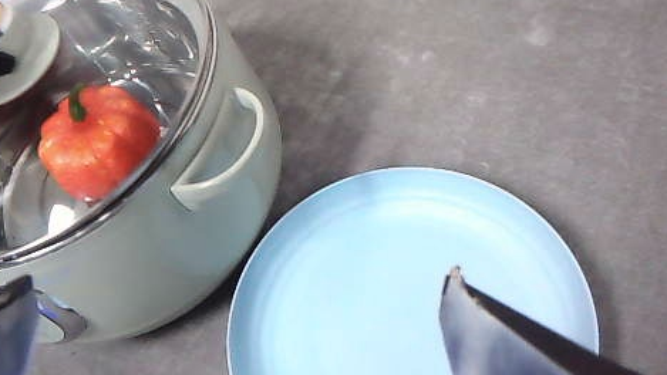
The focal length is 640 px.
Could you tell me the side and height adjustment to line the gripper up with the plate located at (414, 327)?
right by 10.0cm and down by 14.6cm

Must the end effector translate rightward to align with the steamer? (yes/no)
no

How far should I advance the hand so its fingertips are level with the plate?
19.5cm

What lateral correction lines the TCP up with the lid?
left by 7.6cm

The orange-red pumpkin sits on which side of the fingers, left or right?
left

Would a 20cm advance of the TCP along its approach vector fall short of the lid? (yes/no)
yes

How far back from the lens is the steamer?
36.7cm

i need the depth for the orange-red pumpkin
40.5cm

